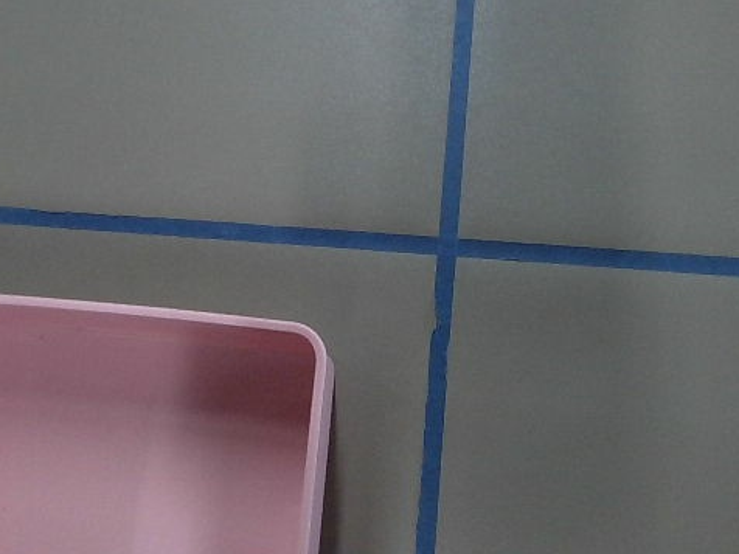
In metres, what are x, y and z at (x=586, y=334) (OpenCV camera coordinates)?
(0.114, 0.030, 0.383)

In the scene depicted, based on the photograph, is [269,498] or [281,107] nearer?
[269,498]

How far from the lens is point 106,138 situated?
0.416 m

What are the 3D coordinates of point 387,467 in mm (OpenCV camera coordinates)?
(9, 100, 383)

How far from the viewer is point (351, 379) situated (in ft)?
1.278

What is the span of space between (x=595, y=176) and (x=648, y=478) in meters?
0.159

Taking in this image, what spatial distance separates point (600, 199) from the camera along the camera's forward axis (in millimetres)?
390

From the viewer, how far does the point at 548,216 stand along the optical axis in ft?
1.284

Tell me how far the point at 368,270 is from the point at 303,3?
163 mm

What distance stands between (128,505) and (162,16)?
28.1 centimetres

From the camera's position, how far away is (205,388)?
1.289 ft

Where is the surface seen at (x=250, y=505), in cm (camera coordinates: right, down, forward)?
(-6.3, 12.1, 38.4)

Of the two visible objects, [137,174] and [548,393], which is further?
[137,174]

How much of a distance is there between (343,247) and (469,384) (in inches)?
3.94

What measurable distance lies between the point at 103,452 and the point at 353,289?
163 millimetres

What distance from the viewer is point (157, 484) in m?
0.389

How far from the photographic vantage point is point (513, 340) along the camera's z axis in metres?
0.386

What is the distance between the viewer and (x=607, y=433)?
0.377 meters

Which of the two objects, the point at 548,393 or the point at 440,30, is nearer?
the point at 548,393

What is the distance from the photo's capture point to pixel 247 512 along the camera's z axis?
38.4 centimetres

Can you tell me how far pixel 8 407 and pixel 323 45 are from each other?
0.272m
